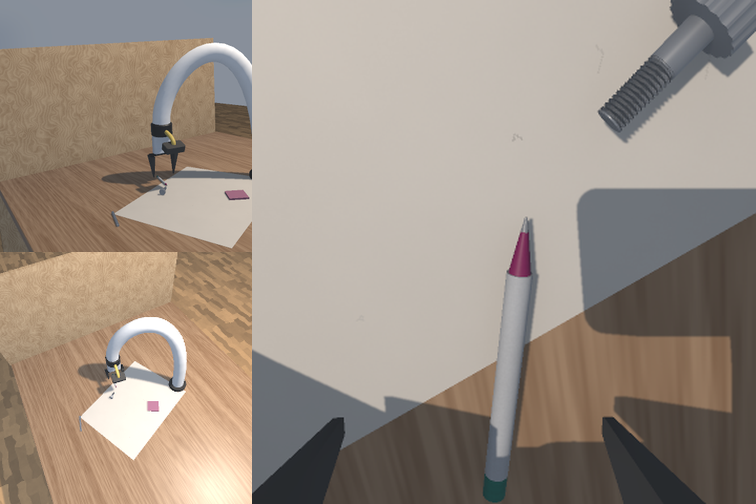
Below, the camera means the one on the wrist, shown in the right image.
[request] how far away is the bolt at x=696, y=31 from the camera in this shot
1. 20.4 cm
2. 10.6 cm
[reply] 2
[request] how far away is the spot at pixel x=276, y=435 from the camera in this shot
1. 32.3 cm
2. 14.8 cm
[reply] 2
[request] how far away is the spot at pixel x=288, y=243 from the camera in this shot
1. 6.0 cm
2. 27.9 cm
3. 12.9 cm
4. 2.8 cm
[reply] 3
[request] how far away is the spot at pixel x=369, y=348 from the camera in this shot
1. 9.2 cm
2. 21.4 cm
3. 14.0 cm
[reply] 3
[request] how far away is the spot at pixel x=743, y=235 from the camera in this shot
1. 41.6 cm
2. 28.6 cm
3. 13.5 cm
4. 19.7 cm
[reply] 3
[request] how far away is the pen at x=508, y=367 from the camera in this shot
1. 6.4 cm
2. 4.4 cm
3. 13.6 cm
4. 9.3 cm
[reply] 3
